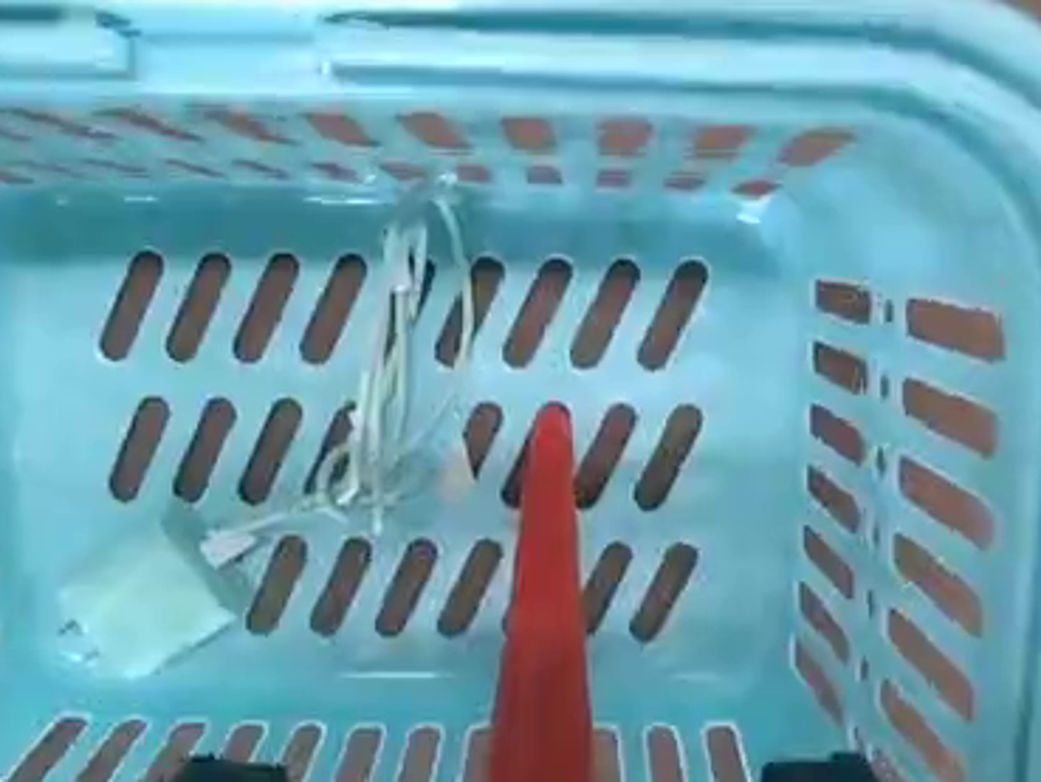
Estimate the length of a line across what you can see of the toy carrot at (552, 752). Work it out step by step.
True size ≈ 2.6 cm
Edges: (489, 752), (593, 752)
Apparent size = 593 − 489 = 104 px
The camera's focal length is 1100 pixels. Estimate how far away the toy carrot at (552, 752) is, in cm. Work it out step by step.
Depth = focal length × true size ÷ apparent size = 1100 × 2.6 ÷ 104 = 27.5 cm
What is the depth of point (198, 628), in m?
0.348
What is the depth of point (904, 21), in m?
0.170
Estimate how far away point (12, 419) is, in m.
0.351
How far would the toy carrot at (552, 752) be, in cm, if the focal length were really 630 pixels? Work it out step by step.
Depth = focal length × true size ÷ apparent size = 630 × 2.6 ÷ 104 = 15.8 cm
